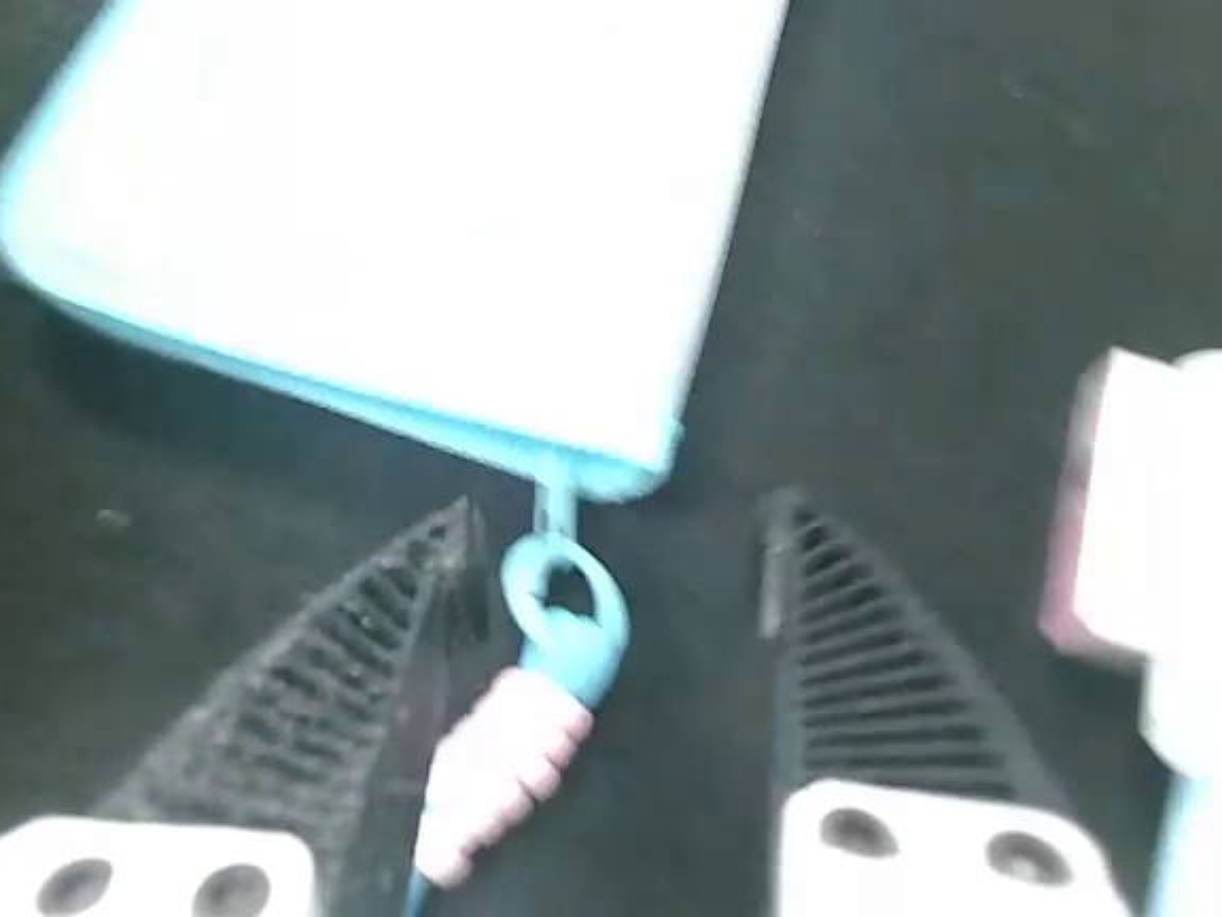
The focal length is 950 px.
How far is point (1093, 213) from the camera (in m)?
0.221
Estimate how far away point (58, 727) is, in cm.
15.0
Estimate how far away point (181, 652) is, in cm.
15.6
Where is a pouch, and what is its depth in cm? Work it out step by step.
Location: (421, 156)
Opposite edges: (81, 41), (735, 207)
Span in the image = √((735 - 81)² + (207 - 41)²) = 675 px
Physical span ≈ 13.9 cm
Depth = focal length × physical span / span in the image = 950 × 13.9 / 675 = 19.6 cm
